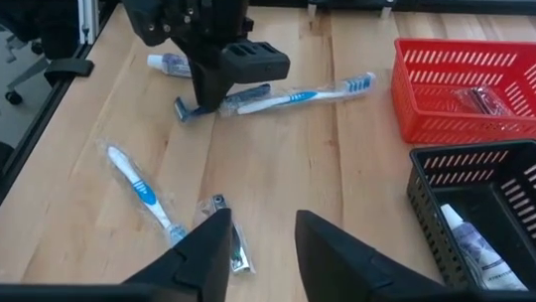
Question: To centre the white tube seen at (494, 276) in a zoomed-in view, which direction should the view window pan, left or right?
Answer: right

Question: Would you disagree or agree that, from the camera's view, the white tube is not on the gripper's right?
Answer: disagree

